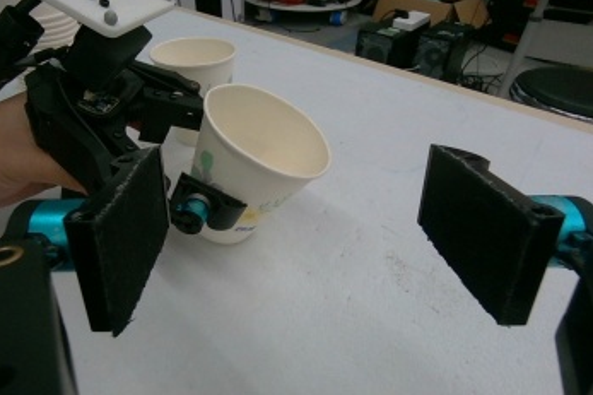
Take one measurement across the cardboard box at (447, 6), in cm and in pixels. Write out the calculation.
Actual span ≈ 66.2 cm
Endpoints: (379, 2), (486, 9)
Span in the image = √((486 - 379)² + (9 - 2)²) = 107 px
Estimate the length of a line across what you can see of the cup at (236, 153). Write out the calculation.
Actual span ≈ 6.3 cm
Endpoints: (205, 117), (279, 204)
Span in the image = √((279 - 205)² + (204 - 117)²) = 114 px
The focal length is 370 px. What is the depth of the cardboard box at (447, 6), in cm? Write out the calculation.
Depth = focal length × actual span / span in the image = 370 × 66.2 / 107 = 228.9 cm
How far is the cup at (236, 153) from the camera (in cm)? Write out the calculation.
Depth = focal length × actual span / span in the image = 370 × 6.3 / 114 = 20.4 cm
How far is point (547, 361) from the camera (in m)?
0.192
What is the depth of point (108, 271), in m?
0.074
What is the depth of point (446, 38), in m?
1.550
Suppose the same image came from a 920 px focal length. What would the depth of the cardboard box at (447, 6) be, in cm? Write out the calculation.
Depth = focal length × actual span / span in the image = 920 × 66.2 / 107 = 569.2 cm
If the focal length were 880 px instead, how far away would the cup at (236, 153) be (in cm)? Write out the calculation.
Depth = focal length × actual span / span in the image = 880 × 6.3 / 114 = 48.6 cm
